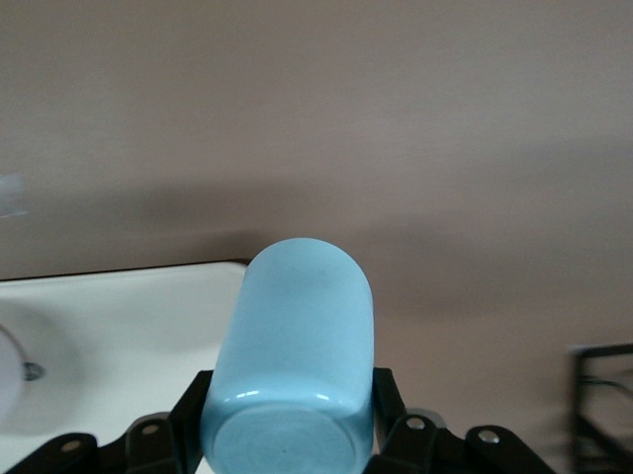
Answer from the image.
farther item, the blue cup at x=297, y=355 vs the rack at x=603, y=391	The rack.
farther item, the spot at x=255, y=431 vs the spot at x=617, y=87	The spot at x=617, y=87.
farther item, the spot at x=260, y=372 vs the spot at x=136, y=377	The spot at x=136, y=377.
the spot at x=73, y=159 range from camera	0.275 m.
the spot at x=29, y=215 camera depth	0.281 m.
